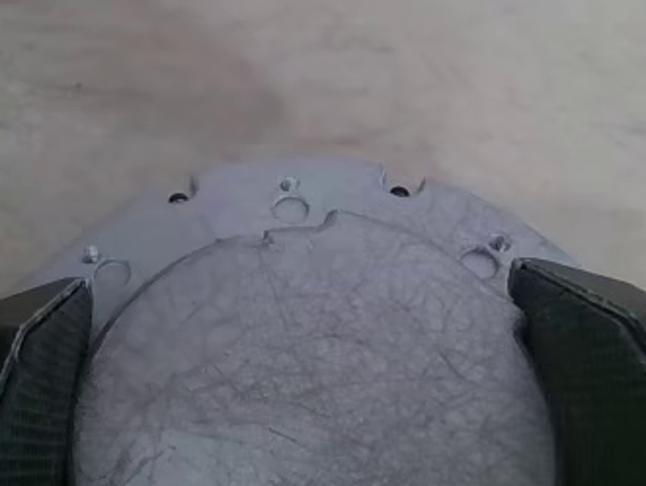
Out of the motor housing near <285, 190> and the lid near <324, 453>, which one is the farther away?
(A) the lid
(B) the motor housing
(B)
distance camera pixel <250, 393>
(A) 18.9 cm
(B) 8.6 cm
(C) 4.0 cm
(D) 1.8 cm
(B)
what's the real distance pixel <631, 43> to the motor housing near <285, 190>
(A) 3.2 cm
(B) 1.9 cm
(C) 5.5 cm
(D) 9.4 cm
(D)
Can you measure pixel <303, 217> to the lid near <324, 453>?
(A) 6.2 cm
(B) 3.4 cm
(B)
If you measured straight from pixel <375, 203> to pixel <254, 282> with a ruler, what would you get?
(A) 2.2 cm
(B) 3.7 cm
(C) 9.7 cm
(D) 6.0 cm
(A)
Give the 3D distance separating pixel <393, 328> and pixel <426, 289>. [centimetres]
0.7 cm.
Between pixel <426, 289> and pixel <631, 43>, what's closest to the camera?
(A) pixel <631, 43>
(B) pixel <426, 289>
(B)
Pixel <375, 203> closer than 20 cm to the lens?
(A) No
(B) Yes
(B)
